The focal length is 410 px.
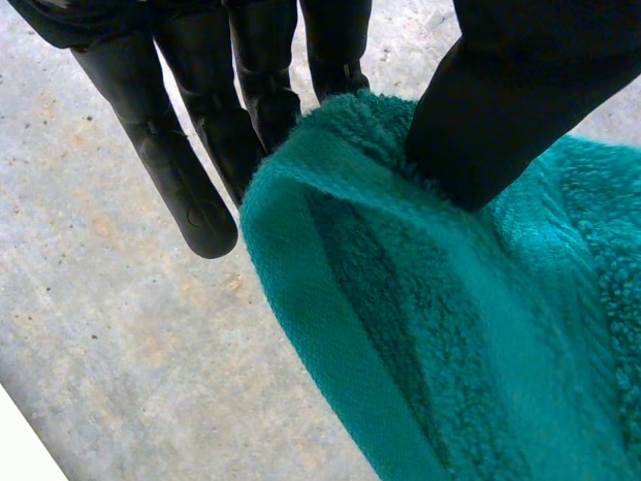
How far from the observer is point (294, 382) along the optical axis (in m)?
0.582

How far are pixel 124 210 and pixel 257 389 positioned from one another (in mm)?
325

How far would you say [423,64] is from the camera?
0.696 m

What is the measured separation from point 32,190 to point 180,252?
0.228 m

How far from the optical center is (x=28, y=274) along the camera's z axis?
1.838 ft

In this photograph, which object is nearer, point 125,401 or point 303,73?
point 125,401

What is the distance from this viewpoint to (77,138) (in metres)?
0.599

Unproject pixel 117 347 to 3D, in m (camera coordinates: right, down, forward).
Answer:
(-0.283, 0.149, 0.560)

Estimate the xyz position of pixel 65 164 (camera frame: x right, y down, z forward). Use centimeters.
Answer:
(-37.4, -11.1, 59.0)

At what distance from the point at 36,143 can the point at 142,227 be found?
7.84 inches

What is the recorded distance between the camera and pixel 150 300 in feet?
1.888

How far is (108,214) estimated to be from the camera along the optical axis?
58.8 centimetres

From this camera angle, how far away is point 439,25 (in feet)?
2.340

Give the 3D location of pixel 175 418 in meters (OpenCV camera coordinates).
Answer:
(-0.200, 0.247, 0.555)

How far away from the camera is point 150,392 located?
55.6cm

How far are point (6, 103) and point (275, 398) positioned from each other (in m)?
0.584

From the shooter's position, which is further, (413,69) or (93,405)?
(413,69)

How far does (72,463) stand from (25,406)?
3.92 inches

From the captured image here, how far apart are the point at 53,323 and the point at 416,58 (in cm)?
70.0

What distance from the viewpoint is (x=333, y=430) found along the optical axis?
0.578 meters

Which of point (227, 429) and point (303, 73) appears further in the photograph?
point (303, 73)
